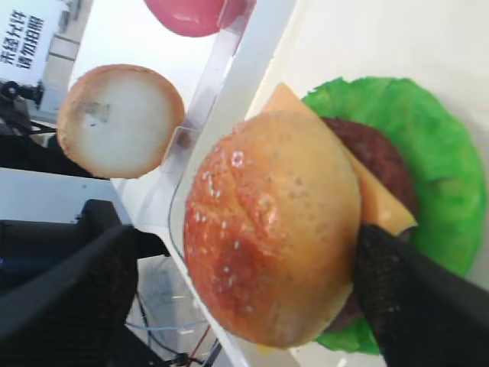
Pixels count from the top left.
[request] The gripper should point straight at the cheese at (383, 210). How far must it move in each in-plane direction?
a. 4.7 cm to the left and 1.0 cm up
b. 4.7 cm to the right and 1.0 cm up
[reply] b
